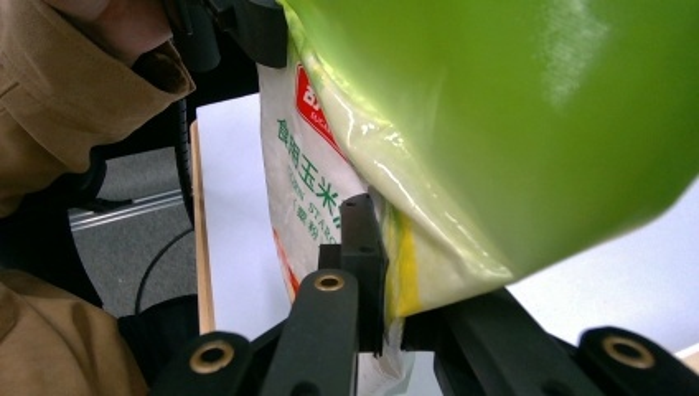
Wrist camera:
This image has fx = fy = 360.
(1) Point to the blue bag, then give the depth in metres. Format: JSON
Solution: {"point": null, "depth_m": null}
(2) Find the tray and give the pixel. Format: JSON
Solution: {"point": null}
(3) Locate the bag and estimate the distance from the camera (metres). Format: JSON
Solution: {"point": [495, 124], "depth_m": 0.058}
